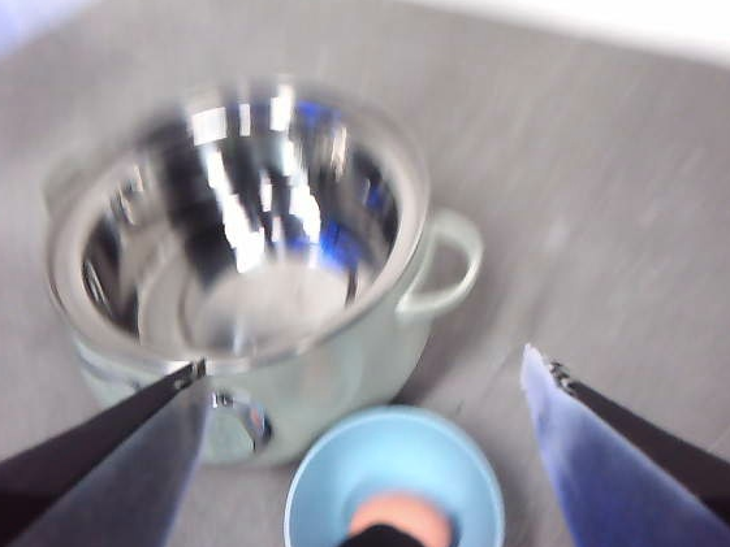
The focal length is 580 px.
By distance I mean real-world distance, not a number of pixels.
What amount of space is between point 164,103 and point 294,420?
0.49 metres

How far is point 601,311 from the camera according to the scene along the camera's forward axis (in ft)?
1.51

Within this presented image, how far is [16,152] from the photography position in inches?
25.57

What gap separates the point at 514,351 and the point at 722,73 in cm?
42.9

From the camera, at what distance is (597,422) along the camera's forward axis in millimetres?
101

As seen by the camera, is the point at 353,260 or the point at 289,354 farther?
the point at 353,260

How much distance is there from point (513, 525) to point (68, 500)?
34.5cm

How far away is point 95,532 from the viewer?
3.38 inches

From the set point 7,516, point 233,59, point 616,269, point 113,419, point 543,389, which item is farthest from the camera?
point 233,59

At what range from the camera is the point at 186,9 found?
0.82 m

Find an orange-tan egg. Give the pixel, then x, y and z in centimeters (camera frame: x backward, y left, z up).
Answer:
[401, 517], at (-34.2, -2.1, -14.1)

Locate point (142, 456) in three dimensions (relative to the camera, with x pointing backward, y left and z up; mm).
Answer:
(-98, 36, -30)

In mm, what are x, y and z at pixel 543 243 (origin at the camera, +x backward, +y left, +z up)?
(-508, -155, 26)

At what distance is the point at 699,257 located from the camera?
18.95 inches

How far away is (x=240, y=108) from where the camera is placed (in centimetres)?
41.4

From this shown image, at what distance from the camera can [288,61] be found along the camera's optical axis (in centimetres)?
72.0

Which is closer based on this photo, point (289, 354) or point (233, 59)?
point (289, 354)

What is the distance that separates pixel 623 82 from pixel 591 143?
0.11 meters
